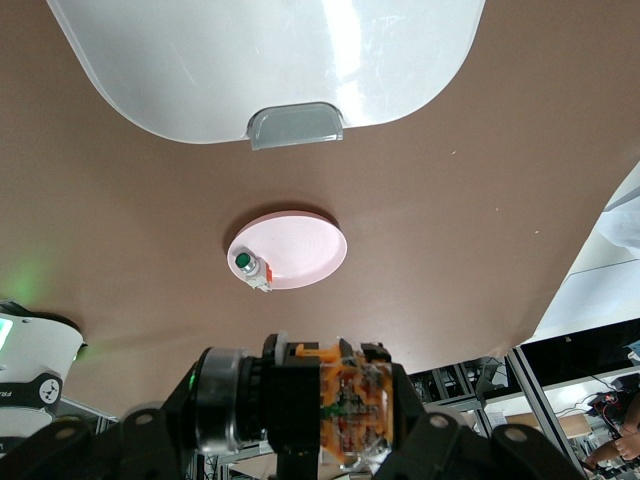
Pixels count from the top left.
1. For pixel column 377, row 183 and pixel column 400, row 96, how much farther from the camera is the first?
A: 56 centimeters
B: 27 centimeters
B: 27 centimeters
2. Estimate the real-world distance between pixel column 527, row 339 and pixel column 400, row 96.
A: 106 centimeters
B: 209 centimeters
A: 106 centimeters
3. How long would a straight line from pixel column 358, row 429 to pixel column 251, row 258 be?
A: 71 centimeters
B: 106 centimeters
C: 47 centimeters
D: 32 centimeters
C: 47 centimeters
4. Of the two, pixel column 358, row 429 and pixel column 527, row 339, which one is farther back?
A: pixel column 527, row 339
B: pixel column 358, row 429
A: pixel column 527, row 339
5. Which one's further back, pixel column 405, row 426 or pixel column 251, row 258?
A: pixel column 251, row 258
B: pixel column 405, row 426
A: pixel column 251, row 258
